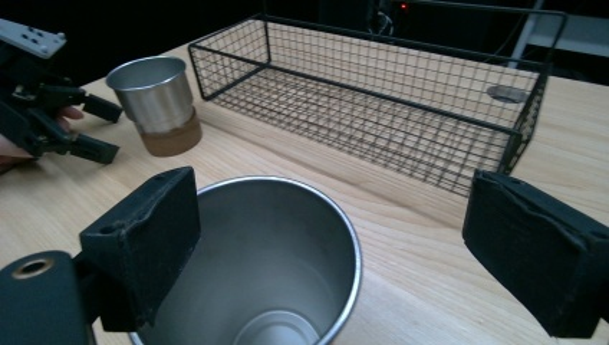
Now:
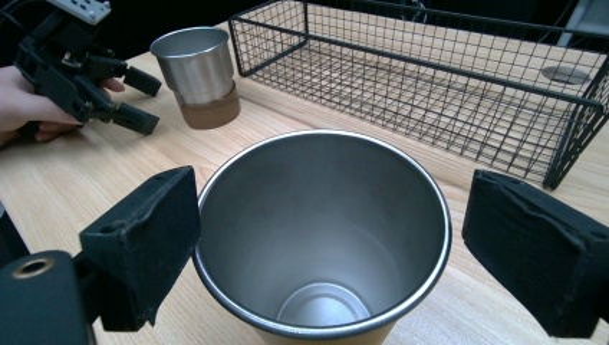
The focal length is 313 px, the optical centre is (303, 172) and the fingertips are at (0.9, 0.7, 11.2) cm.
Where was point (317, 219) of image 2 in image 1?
[262, 256]
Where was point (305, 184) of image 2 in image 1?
[247, 224]
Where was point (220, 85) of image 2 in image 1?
[180, 113]
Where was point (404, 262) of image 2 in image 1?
[335, 286]
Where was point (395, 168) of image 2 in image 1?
[324, 212]
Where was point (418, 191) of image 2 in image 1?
[344, 234]
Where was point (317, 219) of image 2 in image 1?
[262, 256]
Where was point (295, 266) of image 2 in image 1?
[244, 299]
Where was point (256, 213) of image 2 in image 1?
[201, 254]
